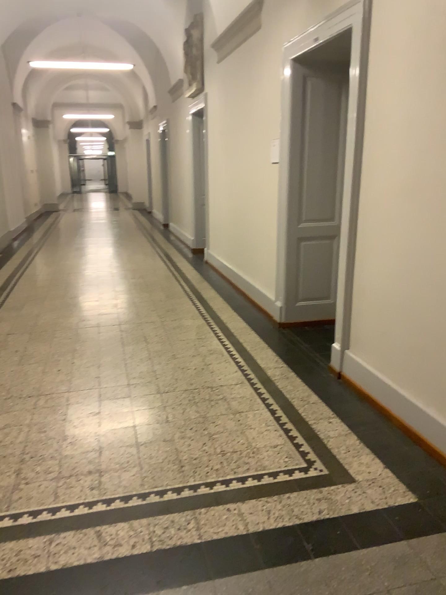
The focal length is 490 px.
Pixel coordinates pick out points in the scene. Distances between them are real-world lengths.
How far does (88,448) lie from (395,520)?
157 cm

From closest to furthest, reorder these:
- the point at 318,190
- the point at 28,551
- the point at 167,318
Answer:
the point at 28,551
the point at 318,190
the point at 167,318

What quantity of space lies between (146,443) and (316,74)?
10.8ft

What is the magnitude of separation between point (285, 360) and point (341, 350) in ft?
1.60

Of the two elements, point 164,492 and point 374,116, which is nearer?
point 164,492

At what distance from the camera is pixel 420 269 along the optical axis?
2.68m

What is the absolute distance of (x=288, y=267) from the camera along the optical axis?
14.8ft

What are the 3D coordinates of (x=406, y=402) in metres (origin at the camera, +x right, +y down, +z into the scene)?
(1.05, 0.63, 2.81)

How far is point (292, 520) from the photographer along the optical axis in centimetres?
211

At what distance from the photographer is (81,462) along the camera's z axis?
2.54 meters

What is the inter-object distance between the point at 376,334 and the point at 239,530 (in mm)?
1625

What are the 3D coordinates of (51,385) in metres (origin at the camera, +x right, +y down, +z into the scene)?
(-1.20, 0.66, 3.44)

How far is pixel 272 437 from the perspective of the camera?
277cm

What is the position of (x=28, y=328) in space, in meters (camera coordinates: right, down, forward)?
(-1.83, 0.35, 4.62)

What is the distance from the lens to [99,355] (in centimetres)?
396

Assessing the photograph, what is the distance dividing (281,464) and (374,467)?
46 centimetres

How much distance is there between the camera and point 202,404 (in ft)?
10.4

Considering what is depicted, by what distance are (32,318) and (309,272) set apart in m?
2.75

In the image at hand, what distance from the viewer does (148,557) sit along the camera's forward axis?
1.92 metres

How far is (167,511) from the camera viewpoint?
218cm

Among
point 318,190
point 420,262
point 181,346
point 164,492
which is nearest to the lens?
point 164,492

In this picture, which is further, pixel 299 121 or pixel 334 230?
pixel 334 230

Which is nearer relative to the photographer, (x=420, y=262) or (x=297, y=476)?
(x=297, y=476)
